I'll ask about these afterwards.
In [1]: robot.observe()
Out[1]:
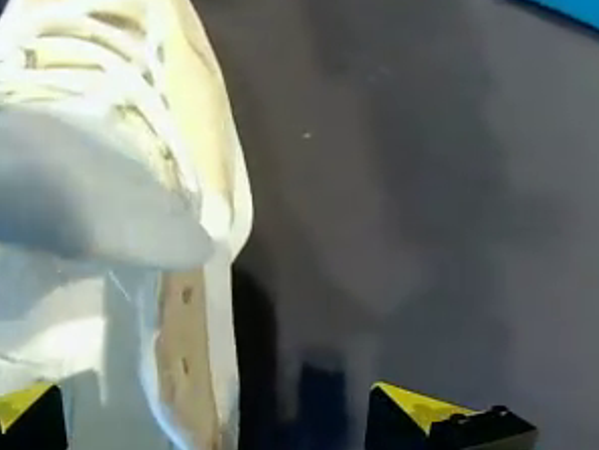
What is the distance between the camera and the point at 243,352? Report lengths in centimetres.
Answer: 17.9 centimetres
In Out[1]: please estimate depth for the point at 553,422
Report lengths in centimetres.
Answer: 21.4 centimetres
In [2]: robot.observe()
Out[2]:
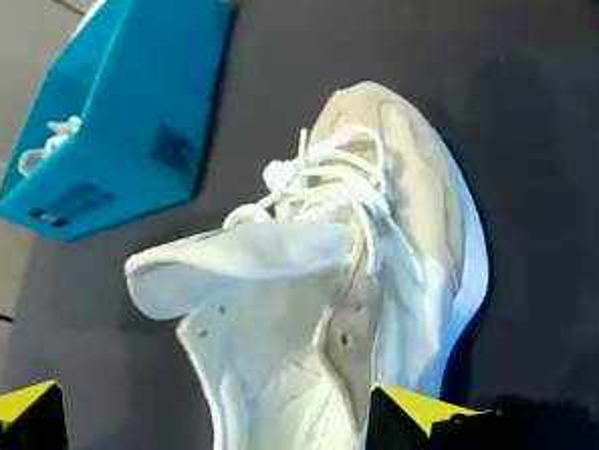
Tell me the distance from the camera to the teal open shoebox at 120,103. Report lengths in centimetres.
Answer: 36.7 centimetres
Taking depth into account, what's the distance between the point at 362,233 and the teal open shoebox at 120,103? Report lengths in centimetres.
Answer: 30.1 centimetres
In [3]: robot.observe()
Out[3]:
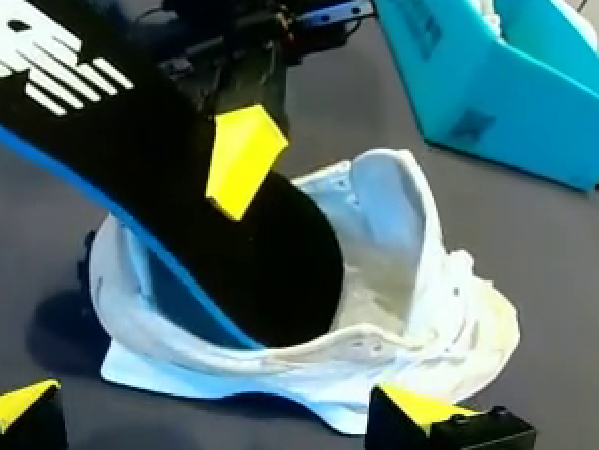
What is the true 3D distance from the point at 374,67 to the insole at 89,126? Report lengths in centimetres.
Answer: 44.4 centimetres
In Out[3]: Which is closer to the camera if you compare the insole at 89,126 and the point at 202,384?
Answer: the insole at 89,126
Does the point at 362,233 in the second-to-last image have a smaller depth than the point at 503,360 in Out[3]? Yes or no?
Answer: yes
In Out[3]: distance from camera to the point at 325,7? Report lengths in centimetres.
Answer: 17.8 centimetres
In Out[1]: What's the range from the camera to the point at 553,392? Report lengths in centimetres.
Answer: 21.6 centimetres
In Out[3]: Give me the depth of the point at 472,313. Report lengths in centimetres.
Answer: 23.8 centimetres
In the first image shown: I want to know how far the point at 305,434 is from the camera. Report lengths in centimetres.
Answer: 18.0 centimetres
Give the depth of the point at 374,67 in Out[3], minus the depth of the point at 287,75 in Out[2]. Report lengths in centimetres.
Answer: 8.4 centimetres
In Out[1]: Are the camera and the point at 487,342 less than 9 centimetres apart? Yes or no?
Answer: no
